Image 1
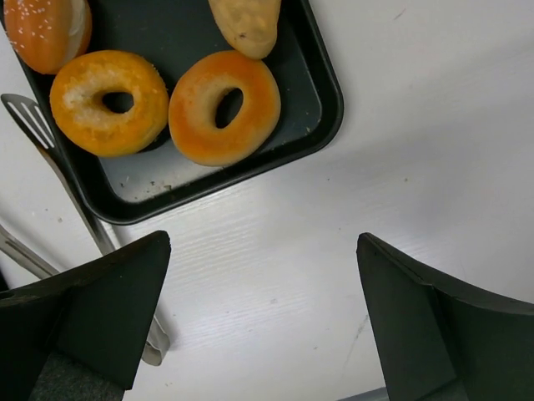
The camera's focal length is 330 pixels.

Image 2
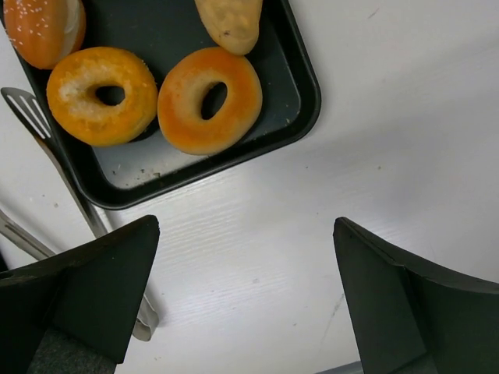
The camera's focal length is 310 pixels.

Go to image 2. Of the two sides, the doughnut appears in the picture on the left.
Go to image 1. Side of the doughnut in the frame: left.
